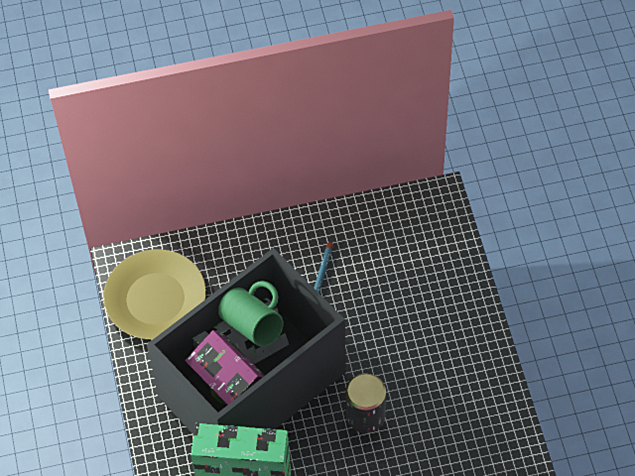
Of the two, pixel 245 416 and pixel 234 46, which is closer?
pixel 245 416

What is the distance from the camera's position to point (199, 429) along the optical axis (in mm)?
3320

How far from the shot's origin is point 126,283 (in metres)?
3.708

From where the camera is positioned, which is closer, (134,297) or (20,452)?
(134,297)

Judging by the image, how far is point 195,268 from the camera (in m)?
3.703

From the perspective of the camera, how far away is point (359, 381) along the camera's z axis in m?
3.477

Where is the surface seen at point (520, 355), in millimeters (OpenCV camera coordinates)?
(472, 273, 4390)

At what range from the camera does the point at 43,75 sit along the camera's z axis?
4.818 meters

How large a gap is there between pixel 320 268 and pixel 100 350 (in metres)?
0.899

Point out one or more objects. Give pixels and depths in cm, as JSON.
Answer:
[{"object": "can", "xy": [365, 403], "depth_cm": 345.5}, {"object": "plate", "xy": [152, 292], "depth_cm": 370.1}]

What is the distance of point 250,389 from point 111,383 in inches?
42.82

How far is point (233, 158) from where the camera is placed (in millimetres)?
3847

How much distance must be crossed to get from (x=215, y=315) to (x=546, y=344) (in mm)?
1160

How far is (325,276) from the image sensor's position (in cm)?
371.5

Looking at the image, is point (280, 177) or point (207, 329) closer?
point (207, 329)

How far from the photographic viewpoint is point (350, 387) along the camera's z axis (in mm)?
3471

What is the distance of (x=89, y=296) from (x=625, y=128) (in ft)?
4.549

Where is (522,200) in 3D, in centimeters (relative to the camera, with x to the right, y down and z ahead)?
(49.9, -9.1, 460.1)
